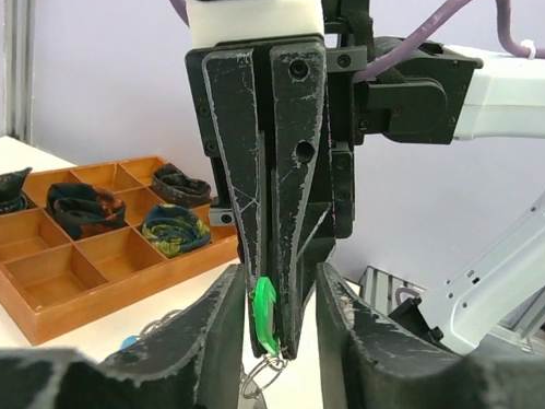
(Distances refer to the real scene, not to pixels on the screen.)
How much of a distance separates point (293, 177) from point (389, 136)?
0.126 metres

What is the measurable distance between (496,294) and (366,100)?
0.849 feet

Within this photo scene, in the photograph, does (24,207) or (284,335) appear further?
(24,207)

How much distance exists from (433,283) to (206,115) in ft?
2.255

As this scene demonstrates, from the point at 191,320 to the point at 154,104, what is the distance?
73.1 cm

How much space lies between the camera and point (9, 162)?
732 millimetres

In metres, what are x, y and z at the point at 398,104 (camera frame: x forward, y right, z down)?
(0.256, 0.076, -0.060)

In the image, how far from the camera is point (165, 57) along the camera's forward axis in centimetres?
72.9

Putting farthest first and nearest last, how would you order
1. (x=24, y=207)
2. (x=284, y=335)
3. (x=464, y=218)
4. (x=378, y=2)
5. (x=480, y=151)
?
(x=464, y=218), (x=480, y=151), (x=378, y=2), (x=24, y=207), (x=284, y=335)

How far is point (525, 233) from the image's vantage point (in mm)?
389

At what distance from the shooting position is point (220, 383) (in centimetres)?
8.0

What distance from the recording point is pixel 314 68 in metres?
0.168

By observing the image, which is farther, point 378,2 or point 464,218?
point 464,218

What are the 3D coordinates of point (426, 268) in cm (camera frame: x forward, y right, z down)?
(76.2, 28.0, 11.6)

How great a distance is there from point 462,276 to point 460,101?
21.6 centimetres

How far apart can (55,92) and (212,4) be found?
750 mm

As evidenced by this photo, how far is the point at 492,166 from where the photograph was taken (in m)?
0.660

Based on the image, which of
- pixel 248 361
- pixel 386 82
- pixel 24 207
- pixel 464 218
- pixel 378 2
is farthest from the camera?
pixel 464 218

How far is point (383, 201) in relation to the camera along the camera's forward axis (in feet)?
2.398

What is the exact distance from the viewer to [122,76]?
0.762m

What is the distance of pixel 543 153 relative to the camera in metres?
0.632

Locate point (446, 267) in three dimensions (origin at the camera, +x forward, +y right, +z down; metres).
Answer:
(0.751, 0.312, 0.113)

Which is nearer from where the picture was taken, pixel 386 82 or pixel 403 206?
pixel 386 82
